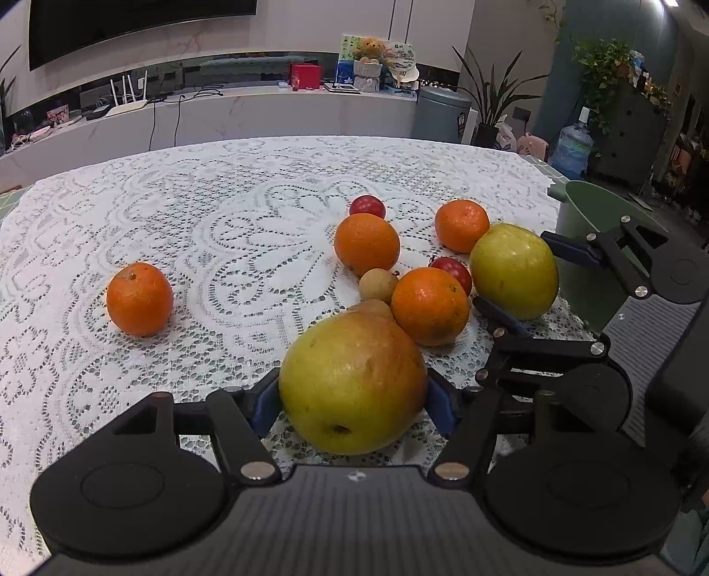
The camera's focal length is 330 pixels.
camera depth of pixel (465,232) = 25.5 cm
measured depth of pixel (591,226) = 18.2 cm
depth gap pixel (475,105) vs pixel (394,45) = 30.0 cm
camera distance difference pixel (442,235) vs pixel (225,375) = 10.0 cm
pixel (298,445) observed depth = 14.5 cm
